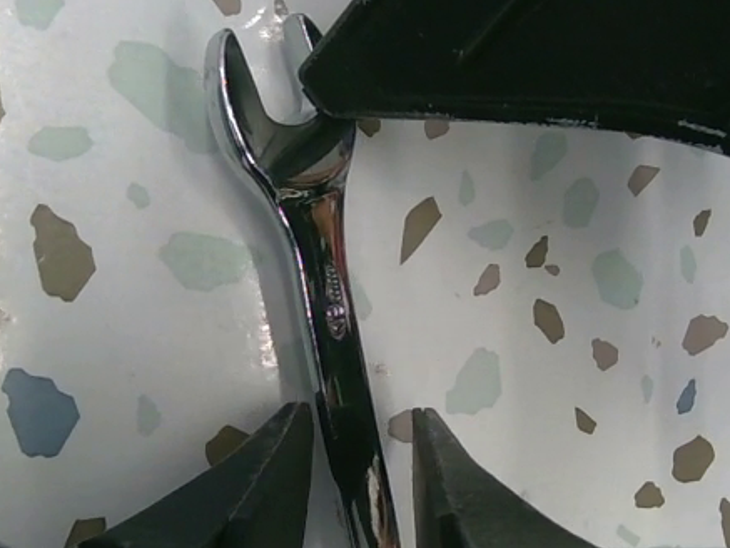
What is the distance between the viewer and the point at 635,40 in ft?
0.345

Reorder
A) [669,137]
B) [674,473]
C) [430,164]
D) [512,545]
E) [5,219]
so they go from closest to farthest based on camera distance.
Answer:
1. [512,545]
2. [669,137]
3. [5,219]
4. [430,164]
5. [674,473]

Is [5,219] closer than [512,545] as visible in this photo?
No

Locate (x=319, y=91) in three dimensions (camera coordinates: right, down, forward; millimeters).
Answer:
(-9, -38, 137)

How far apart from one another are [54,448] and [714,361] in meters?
0.191

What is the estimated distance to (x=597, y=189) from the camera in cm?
18.8

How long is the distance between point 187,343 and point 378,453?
0.050 metres

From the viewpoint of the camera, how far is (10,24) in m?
0.132

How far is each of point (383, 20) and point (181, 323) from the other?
7.5cm

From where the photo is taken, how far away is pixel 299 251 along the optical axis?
143 mm

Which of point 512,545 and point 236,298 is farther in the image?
point 236,298

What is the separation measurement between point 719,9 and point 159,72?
0.107 metres

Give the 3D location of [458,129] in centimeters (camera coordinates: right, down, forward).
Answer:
(2.4, -3.7, 17.0)

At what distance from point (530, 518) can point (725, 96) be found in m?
0.072

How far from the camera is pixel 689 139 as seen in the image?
0.340ft

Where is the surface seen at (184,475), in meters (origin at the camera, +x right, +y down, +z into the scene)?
(-0.039, 0.044, 0.142)

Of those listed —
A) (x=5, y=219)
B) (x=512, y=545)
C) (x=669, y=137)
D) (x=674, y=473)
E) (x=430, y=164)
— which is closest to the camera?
(x=512, y=545)

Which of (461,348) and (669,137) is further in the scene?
(461,348)

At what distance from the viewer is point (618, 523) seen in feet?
0.619

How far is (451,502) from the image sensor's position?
0.289 ft

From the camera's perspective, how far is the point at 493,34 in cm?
11.6

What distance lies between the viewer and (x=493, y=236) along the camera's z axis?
174 mm
